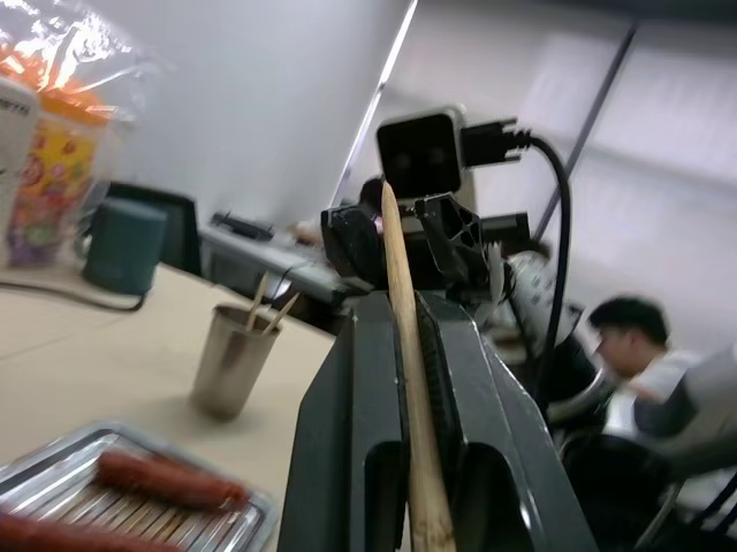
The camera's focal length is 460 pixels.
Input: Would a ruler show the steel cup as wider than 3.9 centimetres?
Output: Yes.
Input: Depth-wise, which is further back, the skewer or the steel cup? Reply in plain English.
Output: From the camera's viewpoint, the farther of the skewer and the steel cup is the steel cup.
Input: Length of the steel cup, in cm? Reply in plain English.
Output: At full length, the steel cup measures close to 9.3 centimetres.
